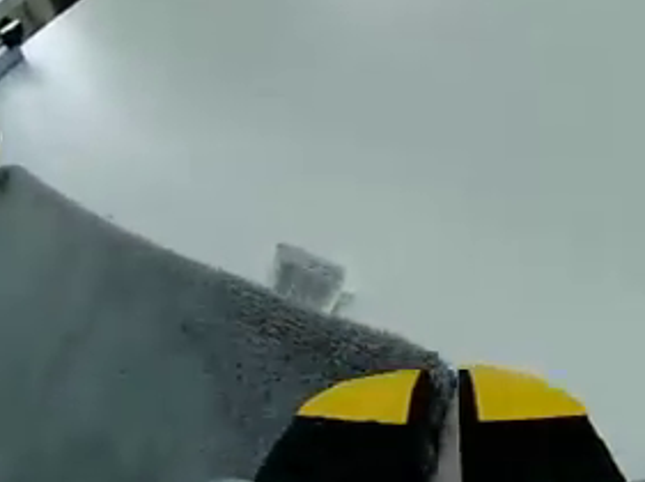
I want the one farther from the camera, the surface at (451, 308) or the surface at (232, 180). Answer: the surface at (232, 180)
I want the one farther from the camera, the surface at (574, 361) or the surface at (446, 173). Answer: the surface at (446, 173)
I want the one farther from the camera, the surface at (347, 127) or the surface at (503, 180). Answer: the surface at (347, 127)
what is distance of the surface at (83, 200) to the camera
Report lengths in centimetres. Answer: 28.6 centimeters
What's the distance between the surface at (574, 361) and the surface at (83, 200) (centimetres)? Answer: 28.3 centimeters
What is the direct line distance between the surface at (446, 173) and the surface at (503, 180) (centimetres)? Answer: 2.5 centimeters
